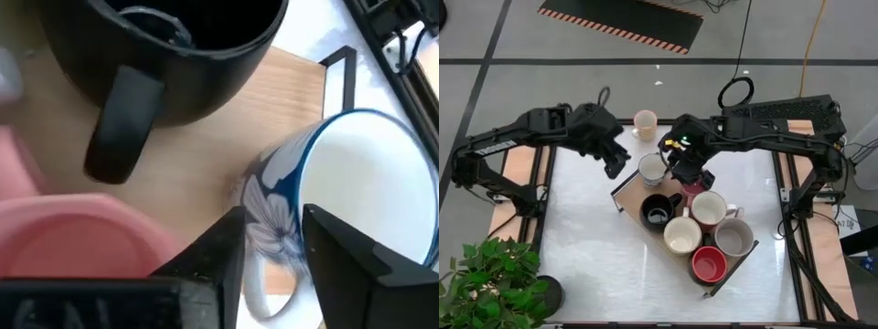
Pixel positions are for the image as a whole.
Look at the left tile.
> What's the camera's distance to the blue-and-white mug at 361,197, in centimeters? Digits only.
15.7
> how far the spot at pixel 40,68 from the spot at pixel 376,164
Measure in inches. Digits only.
8.0
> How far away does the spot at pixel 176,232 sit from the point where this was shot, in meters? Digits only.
0.200
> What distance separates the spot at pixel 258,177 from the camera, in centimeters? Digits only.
14.0
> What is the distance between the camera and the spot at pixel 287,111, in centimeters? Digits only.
24.4
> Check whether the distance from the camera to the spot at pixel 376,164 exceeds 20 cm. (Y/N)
N
